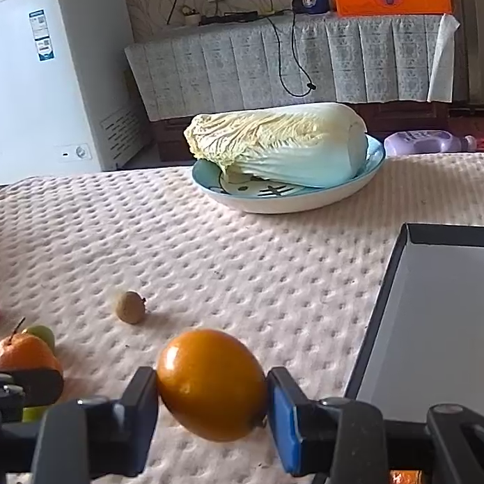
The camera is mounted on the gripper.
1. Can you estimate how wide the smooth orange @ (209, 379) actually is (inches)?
1.3 inches
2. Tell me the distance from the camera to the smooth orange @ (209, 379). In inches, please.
5.1 inches
